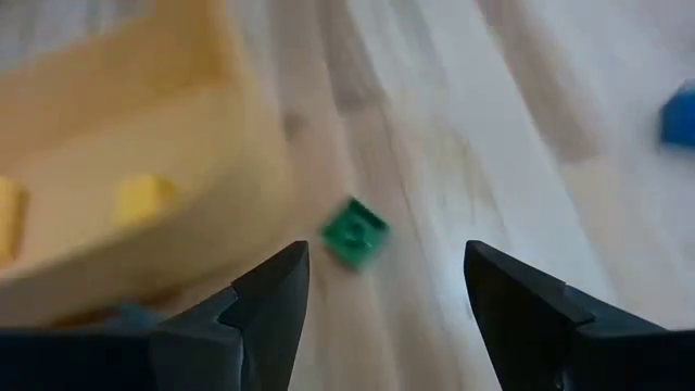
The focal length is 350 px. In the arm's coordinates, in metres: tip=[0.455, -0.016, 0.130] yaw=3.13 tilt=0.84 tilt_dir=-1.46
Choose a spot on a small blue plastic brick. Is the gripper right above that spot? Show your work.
Small blue plastic brick: at (679, 109)
Going straight down, the gripper lands at: (395, 316)
Error right in the picture ≈ 0.193 m
Error up in the picture ≈ 0.124 m
Picture right, in the arm's axes = (cos(yaw), sin(yaw)) = (cos(3.13), sin(3.13)) = (-1.000, 0.012)
Picture up, in the arm's axes = (-sin(yaw), cos(yaw)) = (-0.012, -1.000)
Move = error right × picture right + error up × picture up = 0.193 × (-1.000, 0.012) + 0.124 × (-0.012, -1.000) = (-0.194, -0.122) m
Target = tip + move = (0.455, -0.016) + (-0.194, -0.122) = (0.261, -0.138) m
Length of the move = √((-0.194)² + (-0.122)²) = 0.229 m
Lined up (within 0.02 m)? 0.229 ≥ 0.02, so no
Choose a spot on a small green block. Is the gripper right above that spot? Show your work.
Small green block: at (355, 232)
Going straight down, the gripper lands at: (395, 316)
Error right in the picture ≈ -0.023 m
Error up in the picture ≈ 0.049 m
Picture right, in the arm's axes = (cos(yaw), sin(yaw)) = (cos(3.13), sin(3.13)) = (-1.000, 0.012)
Picture up, in the arm's axes = (-sin(yaw), cos(yaw)) = (-0.012, -1.000)
Move = error right × picture right + error up × picture up = -0.023 × (-1.000, 0.012) + 0.049 × (-0.012, -1.000) = (0.022, -0.049) m
Target = tip + move = (0.455, -0.016) + (0.022, -0.049) = (0.477, -0.065) m
Length of the move = √(0.022² + (-0.049)²) = 0.054 m
Lined up (within 0.02 m)? 0.054 ≥ 0.02, so no
